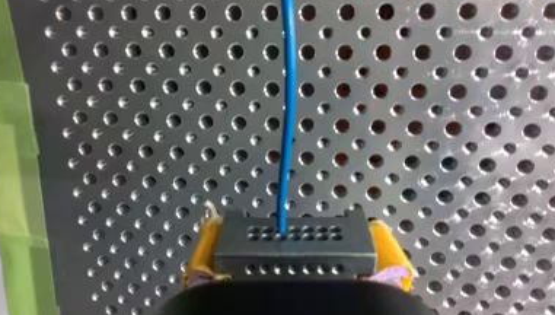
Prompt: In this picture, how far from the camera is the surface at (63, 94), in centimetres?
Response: Roughly 27.3 cm.

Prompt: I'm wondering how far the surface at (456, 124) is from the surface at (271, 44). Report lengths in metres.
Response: They're about 0.111 m apart.

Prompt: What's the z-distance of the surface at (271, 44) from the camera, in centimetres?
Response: 24.3 cm or so.

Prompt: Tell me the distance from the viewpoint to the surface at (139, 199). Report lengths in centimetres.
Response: It's 28.7 cm away.

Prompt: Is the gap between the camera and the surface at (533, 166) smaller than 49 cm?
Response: yes

